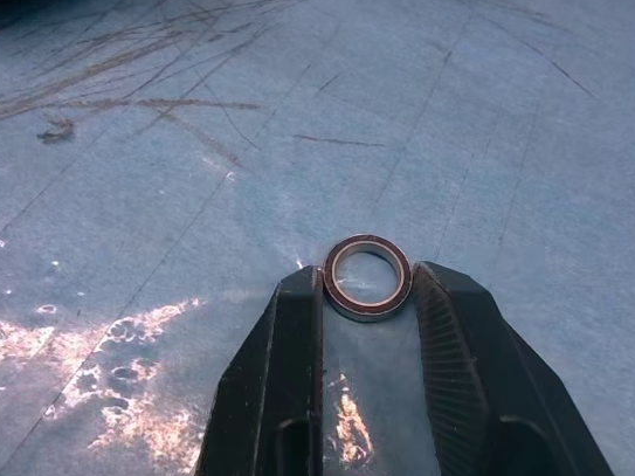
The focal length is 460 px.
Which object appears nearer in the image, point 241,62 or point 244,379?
point 244,379

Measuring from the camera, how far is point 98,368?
9.0 cm

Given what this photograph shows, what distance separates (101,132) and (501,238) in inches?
4.15

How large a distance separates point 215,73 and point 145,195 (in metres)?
0.046

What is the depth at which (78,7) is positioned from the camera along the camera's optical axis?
5.55 inches

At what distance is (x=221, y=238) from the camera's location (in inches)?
4.21

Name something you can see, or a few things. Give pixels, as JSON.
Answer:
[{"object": "small metal ring", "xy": [367, 276]}]

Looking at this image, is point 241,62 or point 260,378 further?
point 241,62

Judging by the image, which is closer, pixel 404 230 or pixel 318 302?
pixel 318 302

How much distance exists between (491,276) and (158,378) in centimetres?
7.7

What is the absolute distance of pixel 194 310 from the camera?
9.8 centimetres

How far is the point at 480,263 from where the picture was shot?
0.111 m

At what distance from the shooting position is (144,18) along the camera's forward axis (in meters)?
0.142

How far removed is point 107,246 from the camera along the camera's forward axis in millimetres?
103

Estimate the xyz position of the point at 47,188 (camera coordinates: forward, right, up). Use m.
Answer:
(0.108, -0.064, 0.012)

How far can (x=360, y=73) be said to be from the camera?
0.140 meters

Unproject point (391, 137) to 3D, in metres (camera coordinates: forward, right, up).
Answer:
(0.128, 0.020, 0.028)
